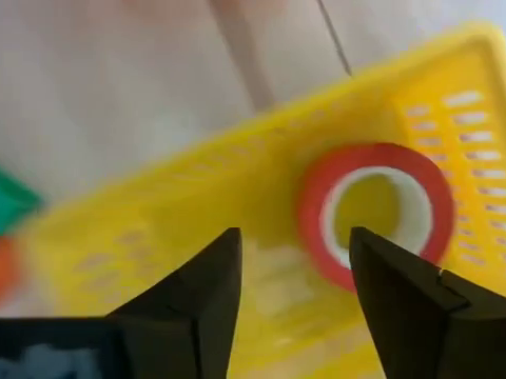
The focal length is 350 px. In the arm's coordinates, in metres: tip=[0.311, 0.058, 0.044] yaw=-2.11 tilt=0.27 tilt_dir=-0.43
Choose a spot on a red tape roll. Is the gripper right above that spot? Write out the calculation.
Red tape roll: at (376, 215)
Where the gripper would land: (301, 230)
Error right in the picture ≈ 0.033 m
Error up in the picture ≈ 0.003 m
Picture right, in the arm's axes = (cos(yaw), sin(yaw)) = (cos(-2.11), sin(-2.11)) = (-0.513, -0.858)
Picture up, in the arm's axes = (-sin(yaw), cos(yaw)) = (0.858, -0.513)
Move = error right * picture right + error up * picture up = 0.033 * (-0.513, -0.858) + 0.003 * (0.858, -0.513) = (-0.014, -0.030) m
Target = tip + move = (0.311, 0.058) + (-0.014, -0.030) = (0.297, 0.028) m
Length of the move = sqrt((-0.014)^2 + (-0.030)^2) = 0.033 m
Lined up (within 0.02 m)? 0.033 >= 0.02, so no
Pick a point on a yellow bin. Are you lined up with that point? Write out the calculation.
Yellow bin: at (484, 116)
Where the gripper would land: (301, 230)
Error right in the picture ≈ 0.058 m
Error up in the picture ≈ 0.042 m
Picture right, in the arm's axes = (cos(yaw), sin(yaw)) = (cos(-2.11), sin(-2.11)) = (-0.513, -0.858)
Picture up, in the arm's axes = (-sin(yaw), cos(yaw)) = (0.858, -0.513)
Move = error right * picture right + error up * picture up = 0.058 * (-0.513, -0.858) + 0.042 * (0.858, -0.513) = (0.006, -0.071) m
Target = tip + move = (0.311, 0.058) + (0.006, -0.071) = (0.317, -0.013) m
Length of the move = sqrt(0.006^2 + (-0.071)^2) = 0.071 m
Lined up (within 0.02 m)? 0.071 >= 0.02, so no
